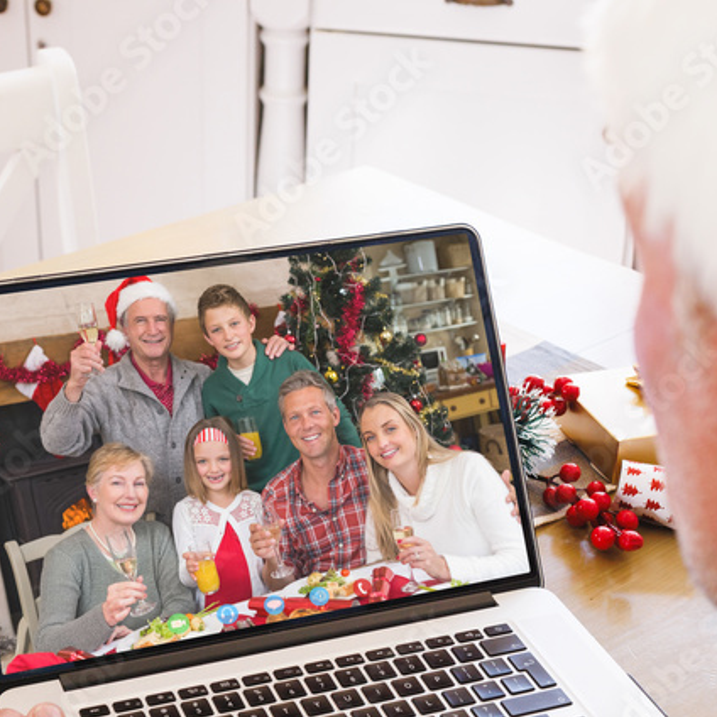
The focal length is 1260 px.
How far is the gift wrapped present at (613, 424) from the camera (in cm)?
102.1
